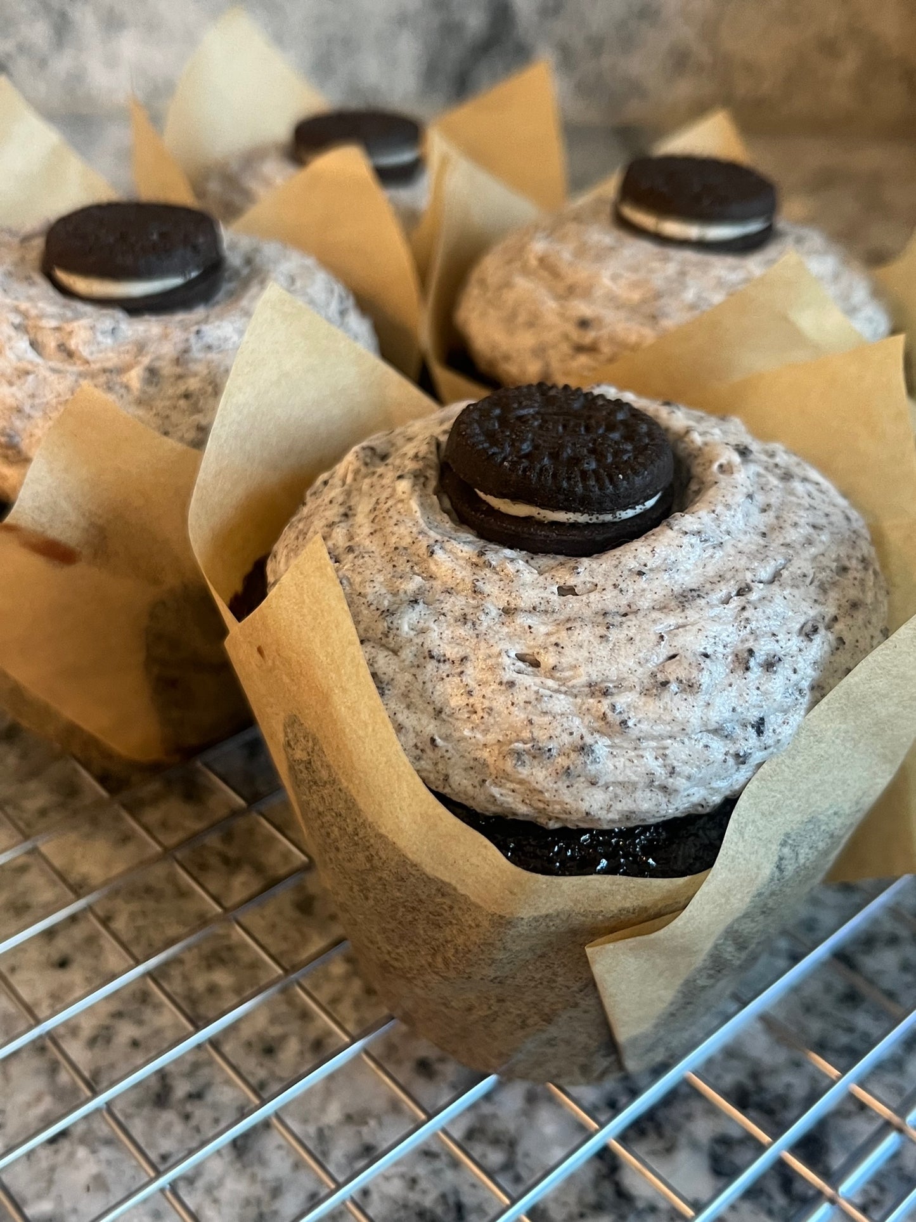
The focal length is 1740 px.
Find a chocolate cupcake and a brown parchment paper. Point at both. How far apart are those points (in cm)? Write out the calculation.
Chocolate cupcake: at (594, 614), depth ≈ 20.9 cm
Brown parchment paper: at (355, 747), depth ≈ 20.0 cm
Offset in the image plane ≈ 3.2 cm
Depth offset = 20.9 − 20.0 = 0.9 cm
Total distance = √(offset in the image plane² + depth offset²) = √(3.2² + 0.9²) = 3.3 cm
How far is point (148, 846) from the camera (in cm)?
25.7
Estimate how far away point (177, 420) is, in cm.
25.0
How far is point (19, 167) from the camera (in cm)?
29.9
